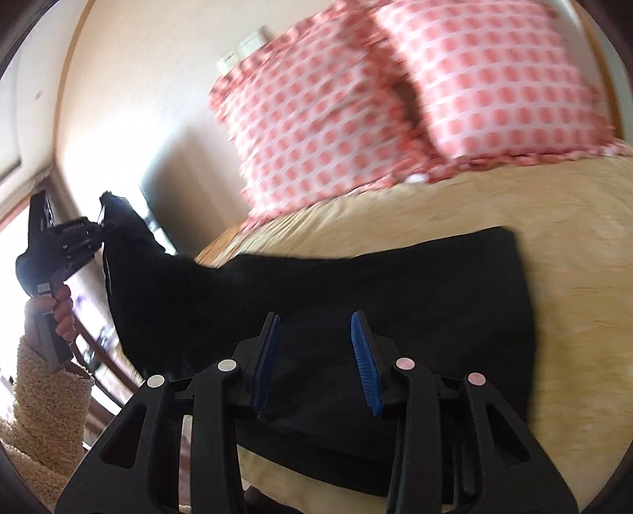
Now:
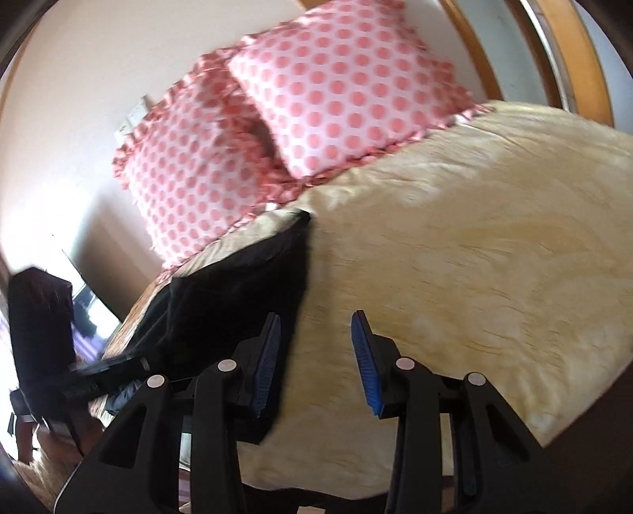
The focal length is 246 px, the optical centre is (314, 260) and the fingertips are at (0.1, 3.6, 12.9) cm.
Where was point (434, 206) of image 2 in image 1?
[622, 243]
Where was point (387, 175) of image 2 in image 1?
[561, 188]
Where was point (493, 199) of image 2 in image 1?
out of view
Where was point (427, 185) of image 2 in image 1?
[611, 218]
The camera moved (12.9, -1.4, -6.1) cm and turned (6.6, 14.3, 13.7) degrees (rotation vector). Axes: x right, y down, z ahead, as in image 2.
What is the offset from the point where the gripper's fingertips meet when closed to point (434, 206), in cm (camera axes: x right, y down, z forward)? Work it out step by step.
In image 1: (622, 243)
Lens distortion: too large to triangulate
Depth ≈ 20.7 cm
Right of the camera ≈ 11.2 cm
Down from the camera ≈ -5.0 cm
Offset = (right, down, depth) - fingertips = (11.2, -5.0, 20.7) - (0.1, 3.6, 12.9) = (11.1, -8.6, 7.8) cm
If I closed now, would that point be between the fingertips? no
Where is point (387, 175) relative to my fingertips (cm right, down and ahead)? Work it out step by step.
In image 1: (561, 188)
Lens distortion: too large to triangulate
Depth ≈ 31.5 cm
Right of the camera ≈ 10.1 cm
Down from the camera ≈ -11.7 cm
Offset = (right, down, depth) - fingertips = (10.1, -11.7, 31.5) - (0.1, 3.6, 12.9) = (10.0, -15.3, 18.6) cm
If I closed now, would that point be between the fingertips? no
